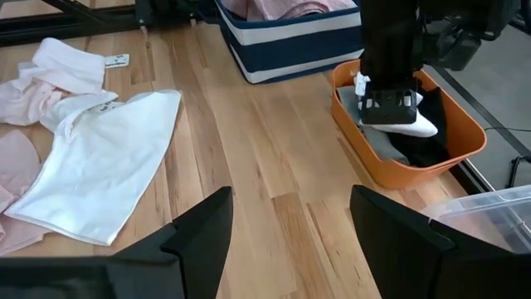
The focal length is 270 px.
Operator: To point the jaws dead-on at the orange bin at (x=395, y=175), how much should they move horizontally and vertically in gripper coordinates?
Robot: right 149 mm, then down 96 mm
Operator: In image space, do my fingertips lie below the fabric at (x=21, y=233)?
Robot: no
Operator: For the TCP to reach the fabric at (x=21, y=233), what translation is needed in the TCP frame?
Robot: left 311 mm, then down 150 mm, then forward 167 mm
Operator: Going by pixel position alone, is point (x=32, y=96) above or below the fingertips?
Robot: above
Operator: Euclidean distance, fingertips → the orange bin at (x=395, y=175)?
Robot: 279 mm
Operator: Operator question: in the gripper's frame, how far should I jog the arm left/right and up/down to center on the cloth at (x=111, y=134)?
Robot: left 252 mm, then down 63 mm
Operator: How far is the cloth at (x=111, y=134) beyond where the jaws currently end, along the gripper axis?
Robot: 289 mm
